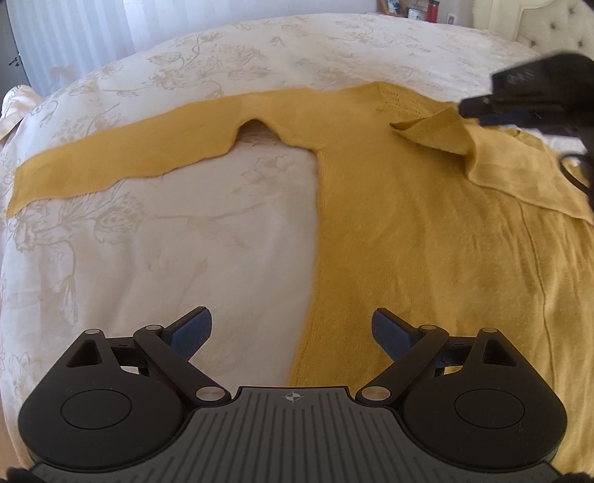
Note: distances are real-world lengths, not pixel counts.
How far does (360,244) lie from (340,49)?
0.472m

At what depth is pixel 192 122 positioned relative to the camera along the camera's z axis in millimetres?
282

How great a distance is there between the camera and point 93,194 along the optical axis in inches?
8.63

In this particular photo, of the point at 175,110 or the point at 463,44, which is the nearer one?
the point at 175,110

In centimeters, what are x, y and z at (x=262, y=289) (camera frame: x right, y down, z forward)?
(-2.3, 3.2, 18.2)

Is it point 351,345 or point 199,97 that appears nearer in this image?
point 351,345

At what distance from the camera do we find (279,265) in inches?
7.52

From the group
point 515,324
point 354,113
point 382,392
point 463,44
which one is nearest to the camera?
point 382,392

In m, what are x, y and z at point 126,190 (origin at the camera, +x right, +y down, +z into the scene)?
(-0.159, -0.049, 0.225)

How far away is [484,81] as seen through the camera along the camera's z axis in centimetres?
43.5

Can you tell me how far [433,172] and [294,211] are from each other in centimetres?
13.9

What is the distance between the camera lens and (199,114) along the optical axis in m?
0.290

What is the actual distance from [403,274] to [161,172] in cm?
22.8

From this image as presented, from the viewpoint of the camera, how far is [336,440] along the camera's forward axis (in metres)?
0.046

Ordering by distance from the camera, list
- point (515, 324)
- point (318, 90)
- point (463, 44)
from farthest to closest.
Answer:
point (463, 44)
point (318, 90)
point (515, 324)

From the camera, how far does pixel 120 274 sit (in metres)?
0.181

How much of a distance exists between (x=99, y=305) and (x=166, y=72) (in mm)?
385

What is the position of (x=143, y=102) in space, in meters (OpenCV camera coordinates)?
(-0.215, -0.198, 0.316)

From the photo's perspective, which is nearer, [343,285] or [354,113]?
[343,285]

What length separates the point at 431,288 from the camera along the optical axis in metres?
0.176

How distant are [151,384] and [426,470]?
0.066 m

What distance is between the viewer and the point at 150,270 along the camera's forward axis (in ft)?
0.605

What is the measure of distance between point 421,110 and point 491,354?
31.5 cm
